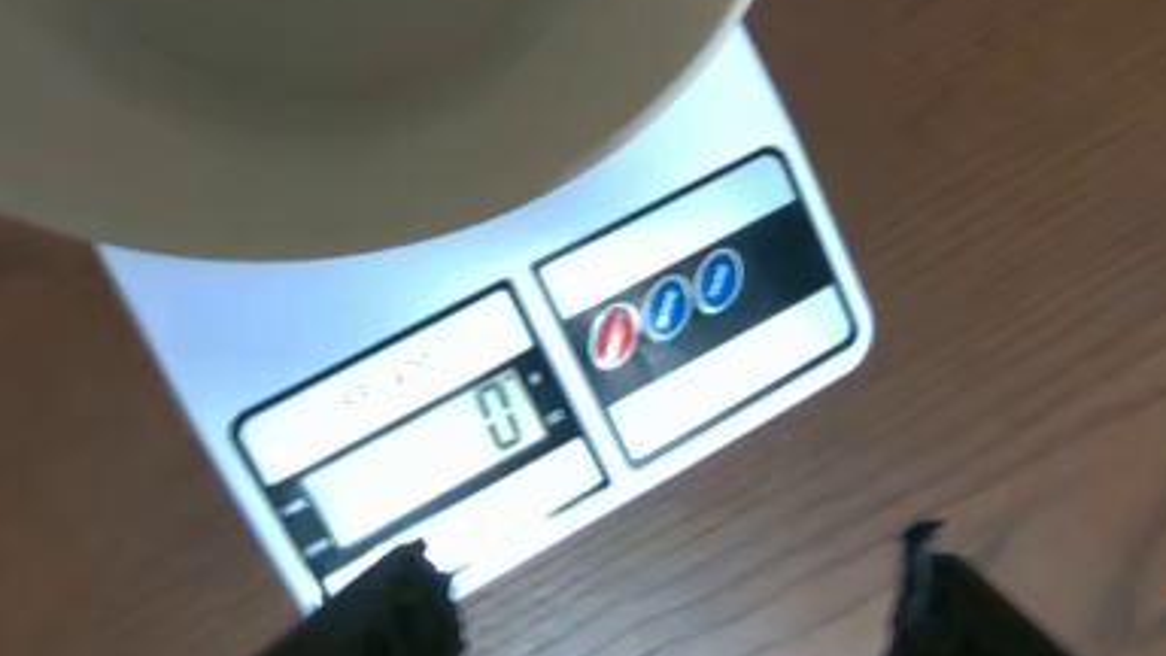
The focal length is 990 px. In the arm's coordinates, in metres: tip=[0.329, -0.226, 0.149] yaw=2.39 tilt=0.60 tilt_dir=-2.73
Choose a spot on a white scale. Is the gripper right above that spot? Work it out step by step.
White scale: pixel (447, 390)
Going straight down, the gripper lands at: (521, 456)
Offset right in the image ~ -0.017 m
Offset up in the image ~ 0.015 m
Image right, in the arm's axes = (cos(yaw), sin(yaw)) = (cos(2.39), sin(2.39)) = (-0.731, 0.683)
Image up, in the arm's axes = (-sin(yaw), cos(yaw)) = (-0.683, -0.731)
Move = offset right * image right + offset up * image up = -0.017 * (-0.731, 0.683) + 0.015 * (-0.683, -0.731) = (0.002, -0.023) m
New position = tip + move = (0.329, -0.226) + (0.002, -0.023) = (0.331, -0.249) m
Distance to move = sqrt(0.002**2 + (-0.023)**2) = 0.023 m
Lined up (within 0.02 m)? 0.023 >= 0.02, so no
